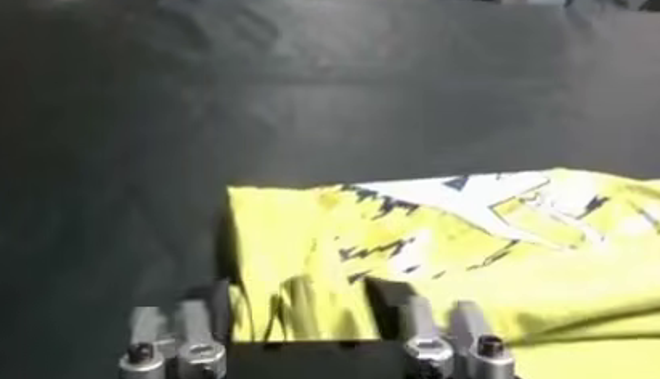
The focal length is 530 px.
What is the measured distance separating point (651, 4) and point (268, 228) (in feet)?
8.199

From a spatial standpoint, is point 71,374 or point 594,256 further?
point 594,256

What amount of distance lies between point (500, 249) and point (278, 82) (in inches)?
8.55

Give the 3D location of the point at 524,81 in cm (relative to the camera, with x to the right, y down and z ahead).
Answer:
(17.1, -9.6, 48.1)

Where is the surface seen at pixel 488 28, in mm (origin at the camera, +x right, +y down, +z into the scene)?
(165, -169, 563)

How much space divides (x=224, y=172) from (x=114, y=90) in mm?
124

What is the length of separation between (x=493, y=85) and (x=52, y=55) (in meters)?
0.371

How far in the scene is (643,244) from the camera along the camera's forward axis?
314 mm

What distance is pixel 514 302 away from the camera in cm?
27.1

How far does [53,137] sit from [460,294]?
266 millimetres

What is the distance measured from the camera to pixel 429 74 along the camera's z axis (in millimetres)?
465

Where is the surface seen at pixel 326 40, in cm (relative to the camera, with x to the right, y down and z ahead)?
(-0.4, -13.8, 48.7)

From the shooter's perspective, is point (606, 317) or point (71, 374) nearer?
point (71, 374)

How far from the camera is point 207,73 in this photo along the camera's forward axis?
1.366 ft

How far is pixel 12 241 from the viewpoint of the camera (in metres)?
0.260

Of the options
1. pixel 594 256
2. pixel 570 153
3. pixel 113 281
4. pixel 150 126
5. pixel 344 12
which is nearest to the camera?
pixel 113 281

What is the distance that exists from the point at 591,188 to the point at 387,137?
0.436 ft

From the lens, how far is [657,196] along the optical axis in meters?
0.350

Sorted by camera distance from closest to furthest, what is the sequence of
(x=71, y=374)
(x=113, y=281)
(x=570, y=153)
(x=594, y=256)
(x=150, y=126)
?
1. (x=71, y=374)
2. (x=113, y=281)
3. (x=594, y=256)
4. (x=150, y=126)
5. (x=570, y=153)

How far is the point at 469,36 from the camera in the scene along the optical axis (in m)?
0.539

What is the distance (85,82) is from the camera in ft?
1.250

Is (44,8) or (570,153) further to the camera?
(44,8)

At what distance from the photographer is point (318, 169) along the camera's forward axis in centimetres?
34.5
